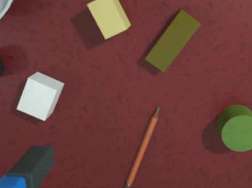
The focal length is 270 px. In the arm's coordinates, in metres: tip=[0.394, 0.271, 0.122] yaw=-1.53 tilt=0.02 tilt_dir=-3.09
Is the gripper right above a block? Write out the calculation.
Block: pixel (172, 40)
Going straight down, the gripper lands at: (168, 42)
Gap right in the image ≈ 0.004 m
Gap up in the image ≈ 0.003 m
Image right, in the arm's axes = (cos(yaw), sin(yaw)) = (cos(-1.53), sin(-1.53)) = (0.041, -0.999)
Image up, in the arm's axes = (-sin(yaw), cos(yaw)) = (0.999, 0.041)
Move = gap right × image right + gap up × image up = 0.004 × (0.041, -0.999) + 0.003 × (0.999, 0.041) = (0.003, -0.004) m
Goal = tip + move = (0.394, 0.271) + (0.003, -0.004) = (0.397, 0.267) m
Length of the move = √(0.003² + (-0.004)²) = 0.005 m
Lined up (within 0.02 m)? 0.005 < 0.02, so yes
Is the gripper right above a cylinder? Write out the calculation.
Cylinder: pixel (239, 128)
Going straight down, the gripper lands at: (168, 42)
Gap right in the image ≈ 0.083 m
Gap up in the image ≈ -0.094 m
Image right, in the arm's axes = (cos(yaw), sin(yaw)) = (cos(-1.53), sin(-1.53)) = (0.041, -0.999)
Image up, in the arm's axes = (-sin(yaw), cos(yaw)) = (0.999, 0.041)
Move = gap right × image right + gap up × image up = 0.083 × (0.041, -0.999) + (-0.094) × (0.999, 0.041) = (-0.091, -0.087) m
Goal = tip + move = (0.394, 0.271) + (-0.091, -0.087) = (0.303, 0.184) m
Length of the move = √((-0.091)² + (-0.087)²) = 0.126 m
Lined up (within 0.02 m)? 0.126 ≥ 0.02, so no
